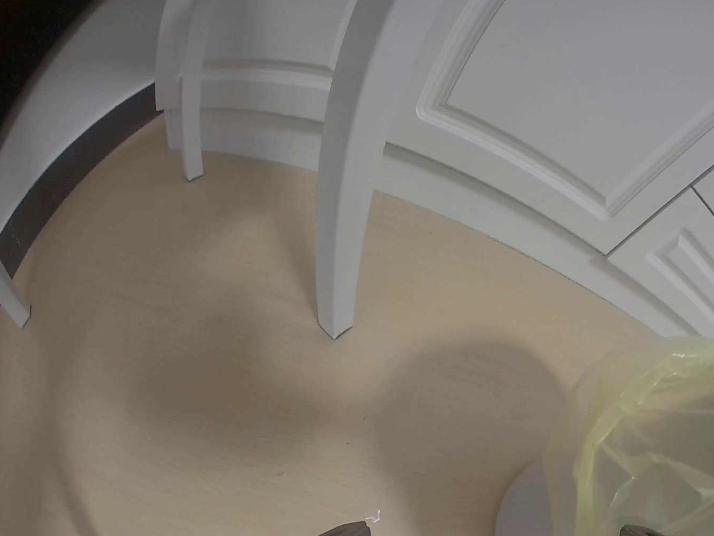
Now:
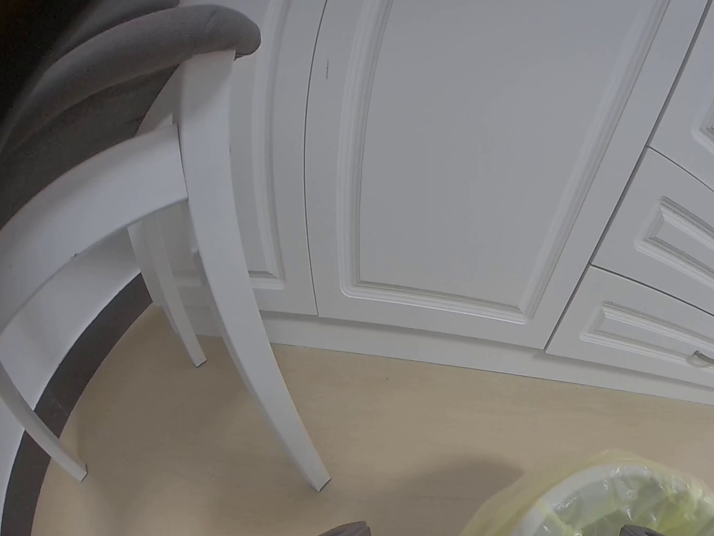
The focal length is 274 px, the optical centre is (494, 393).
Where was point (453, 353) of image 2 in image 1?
[510, 227]
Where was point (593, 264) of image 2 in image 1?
[694, 187]
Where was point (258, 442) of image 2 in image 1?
[257, 268]
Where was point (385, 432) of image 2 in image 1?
[425, 288]
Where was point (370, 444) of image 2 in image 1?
[406, 297]
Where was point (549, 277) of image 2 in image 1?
[649, 180]
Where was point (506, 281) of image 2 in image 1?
[608, 165]
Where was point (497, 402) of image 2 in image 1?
[544, 294]
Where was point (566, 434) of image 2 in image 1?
[603, 349]
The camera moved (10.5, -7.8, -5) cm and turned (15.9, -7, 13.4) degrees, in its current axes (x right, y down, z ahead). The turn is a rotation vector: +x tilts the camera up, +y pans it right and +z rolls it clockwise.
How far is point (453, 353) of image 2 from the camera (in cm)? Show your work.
In image 1: (510, 227)
Lens distortion: too large to triangulate
Estimated depth: about 50.6 cm
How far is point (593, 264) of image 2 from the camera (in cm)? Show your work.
In image 1: (694, 187)
Lens distortion: too large to triangulate
Estimated depth: about 37.0 cm
